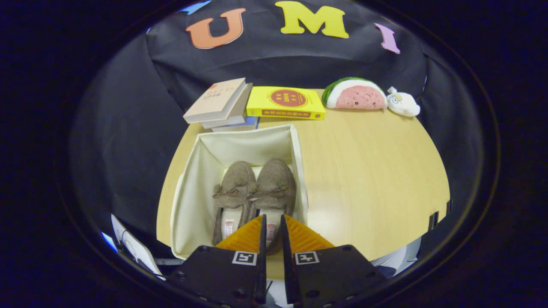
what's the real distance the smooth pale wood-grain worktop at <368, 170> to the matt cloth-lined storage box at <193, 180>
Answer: 40 cm
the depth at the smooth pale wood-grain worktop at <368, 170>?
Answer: 31 cm
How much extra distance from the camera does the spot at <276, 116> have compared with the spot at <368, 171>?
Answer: 12 cm
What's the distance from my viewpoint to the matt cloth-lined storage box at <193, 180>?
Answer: 20 cm
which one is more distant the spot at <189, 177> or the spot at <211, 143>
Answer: the spot at <211, 143>
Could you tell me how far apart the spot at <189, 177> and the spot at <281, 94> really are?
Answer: 43 cm
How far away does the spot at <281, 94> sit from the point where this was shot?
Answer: 46 cm
